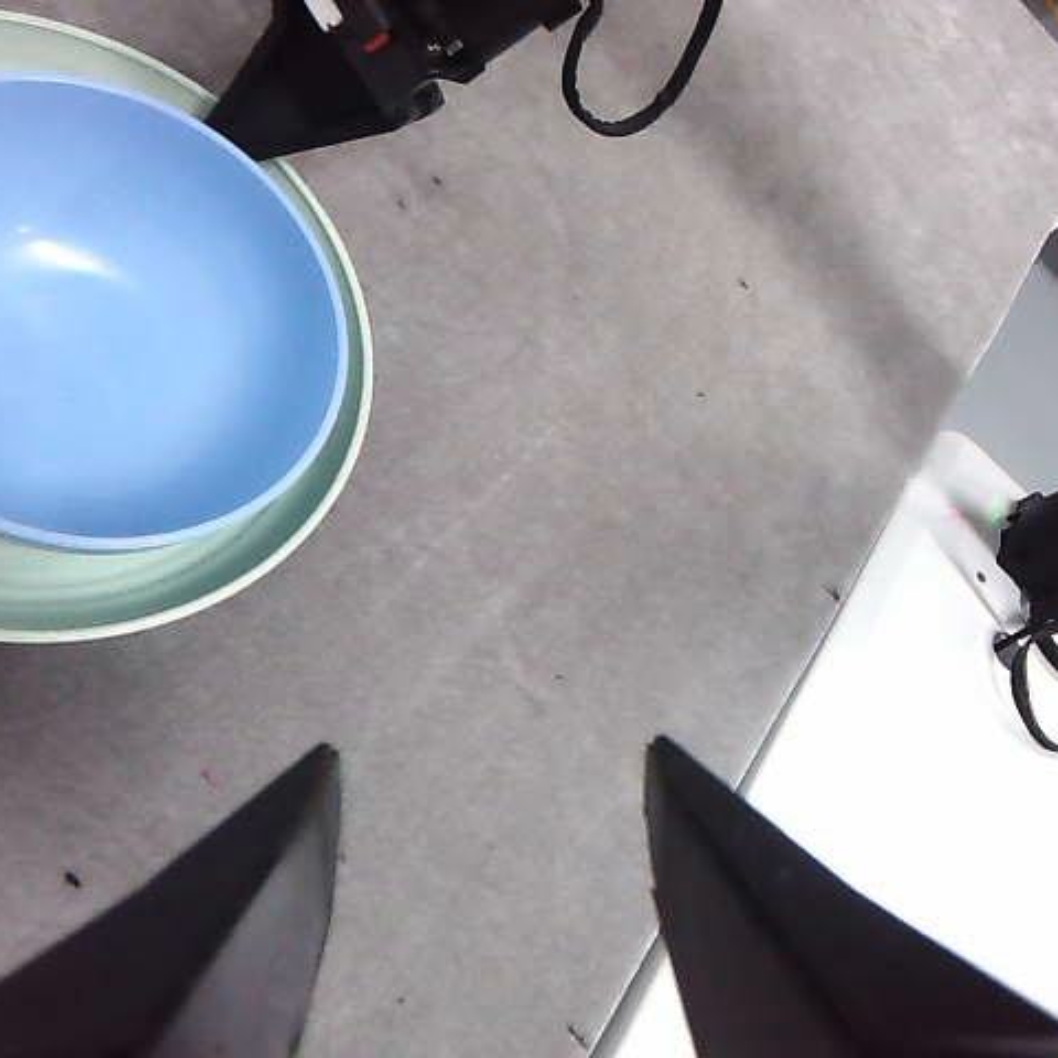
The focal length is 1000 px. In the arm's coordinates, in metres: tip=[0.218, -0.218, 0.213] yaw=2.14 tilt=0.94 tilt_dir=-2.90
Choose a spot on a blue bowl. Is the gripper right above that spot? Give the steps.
Blue bowl: pixel (67, 314)
Where the gripper would land: (228, 952)
Offset right in the image ~ -0.075 m
Offset up in the image ~ 0.170 m
Image right, in the arm's axes = (cos(yaw), sin(yaw)) = (cos(2.14), sin(2.14)) = (-0.539, 0.842)
Image up, in the arm's axes = (-sin(yaw), cos(yaw)) = (-0.842, -0.539)
Move = offset right * image right + offset up * image up = -0.075 * (-0.539, 0.842) + 0.170 * (-0.842, -0.539) = (-0.103, -0.155) m
Goal = tip + move = (0.218, -0.218) + (-0.103, -0.155) = (0.115, -0.373) m
Length of the move = sqrt((-0.103)**2 + (-0.155)**2) = 0.186 m
Lined up (within 0.02 m)? 0.186 >= 0.02, so no
